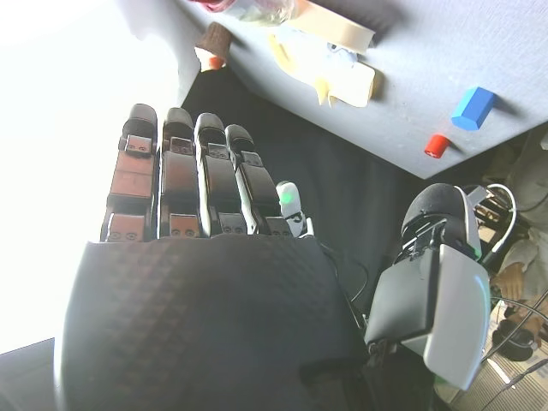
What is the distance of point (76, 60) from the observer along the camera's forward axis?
454mm

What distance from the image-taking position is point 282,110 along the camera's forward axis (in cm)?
87.8

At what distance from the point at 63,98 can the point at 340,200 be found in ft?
2.39

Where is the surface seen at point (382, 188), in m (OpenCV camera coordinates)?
(0.349, -0.104, 0.890)

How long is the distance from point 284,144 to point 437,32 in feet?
2.05

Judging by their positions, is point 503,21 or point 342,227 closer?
point 503,21

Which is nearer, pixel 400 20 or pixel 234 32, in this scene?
pixel 400 20

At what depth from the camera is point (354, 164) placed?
883 millimetres

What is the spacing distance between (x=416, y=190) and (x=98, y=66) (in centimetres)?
91.9

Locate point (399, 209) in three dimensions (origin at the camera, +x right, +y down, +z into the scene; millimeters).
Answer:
(408, -37, 894)

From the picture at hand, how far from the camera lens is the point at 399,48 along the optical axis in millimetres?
310

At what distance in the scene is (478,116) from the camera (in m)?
0.28

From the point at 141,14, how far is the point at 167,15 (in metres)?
0.06

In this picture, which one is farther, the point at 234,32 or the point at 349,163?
the point at 349,163

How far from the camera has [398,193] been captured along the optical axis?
35.25 inches

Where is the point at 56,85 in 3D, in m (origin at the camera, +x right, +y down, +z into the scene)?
(-0.378, -0.233, 0.445)

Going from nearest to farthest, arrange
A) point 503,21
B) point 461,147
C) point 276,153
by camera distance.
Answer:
point 503,21 → point 461,147 → point 276,153

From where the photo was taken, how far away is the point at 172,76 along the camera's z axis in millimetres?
591

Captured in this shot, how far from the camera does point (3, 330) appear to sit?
0.49 meters

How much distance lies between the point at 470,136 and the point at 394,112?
13.1 centimetres

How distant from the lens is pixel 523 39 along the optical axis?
209 mm

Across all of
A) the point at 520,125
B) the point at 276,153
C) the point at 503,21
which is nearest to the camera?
the point at 503,21

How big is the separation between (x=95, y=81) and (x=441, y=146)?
628mm
